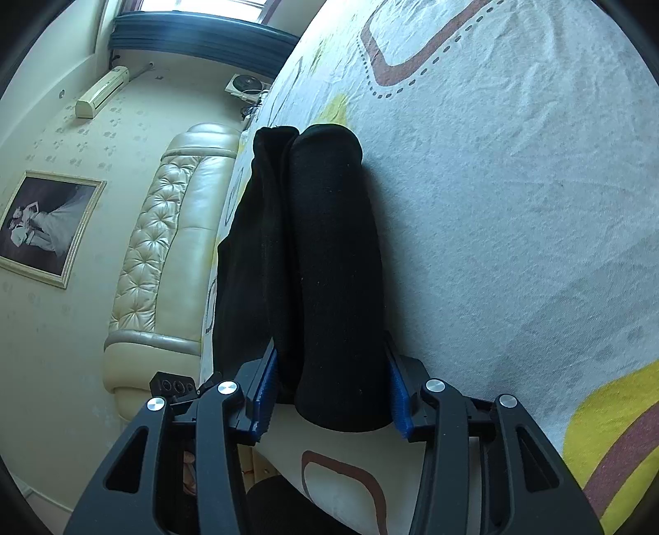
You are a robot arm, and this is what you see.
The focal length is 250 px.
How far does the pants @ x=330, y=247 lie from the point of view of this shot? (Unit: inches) 4.2
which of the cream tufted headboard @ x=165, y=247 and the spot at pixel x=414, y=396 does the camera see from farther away cream tufted headboard @ x=165, y=247
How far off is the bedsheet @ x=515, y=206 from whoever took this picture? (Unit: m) 0.069
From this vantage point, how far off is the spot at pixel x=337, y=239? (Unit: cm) 10.8
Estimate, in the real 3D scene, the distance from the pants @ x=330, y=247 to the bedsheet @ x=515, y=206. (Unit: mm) 77
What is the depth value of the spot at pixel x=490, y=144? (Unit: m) 0.077
